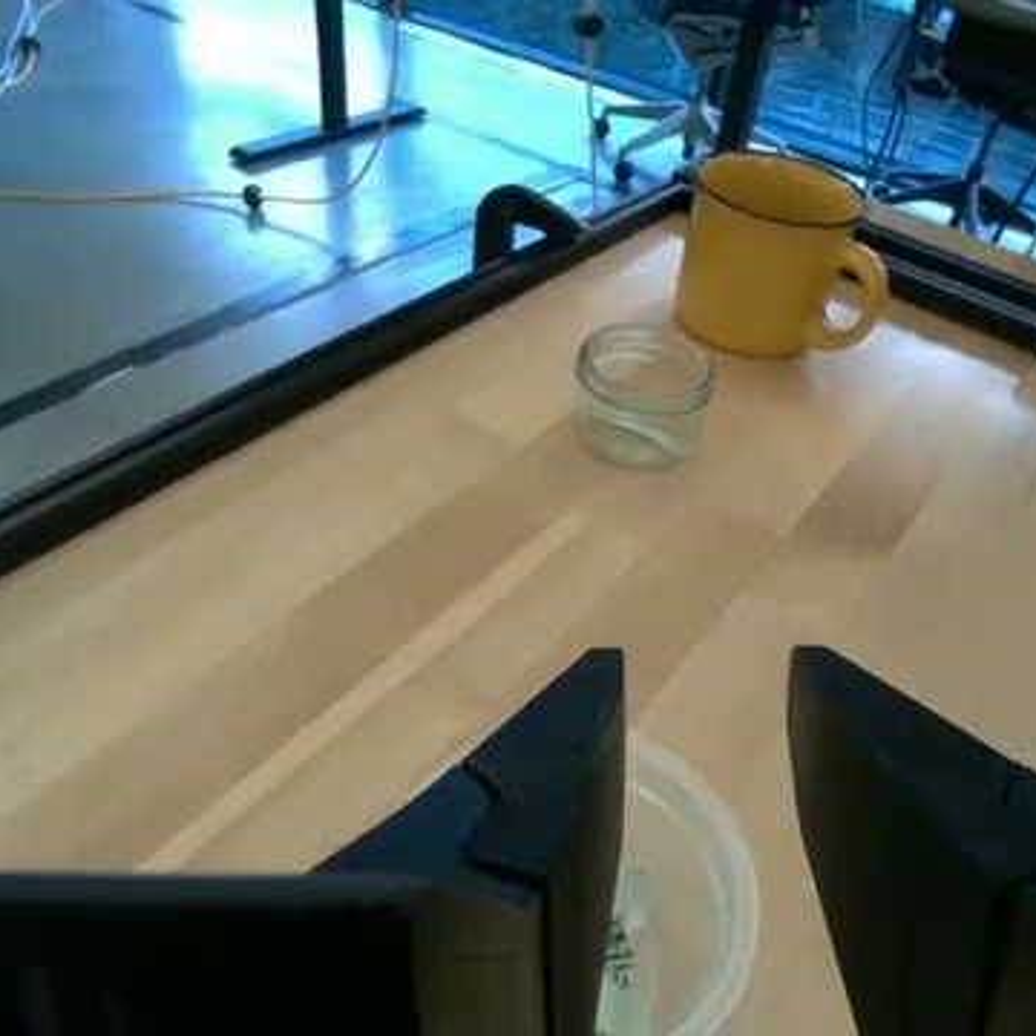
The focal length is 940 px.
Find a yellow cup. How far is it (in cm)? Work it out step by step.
Position in the image: (769, 254)
Edges: (688, 242), (883, 277)
Apparent size = sqrt((883 - 688)^2 + (277 - 242)^2) = 198 px
Physical size: about 12.0 cm
Distance from the camera = focal length * physical size / apparent size = 940 * 12.0 / 198 = 57.0 cm
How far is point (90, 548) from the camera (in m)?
0.40
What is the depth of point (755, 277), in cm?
56.1
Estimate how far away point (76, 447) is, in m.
1.76
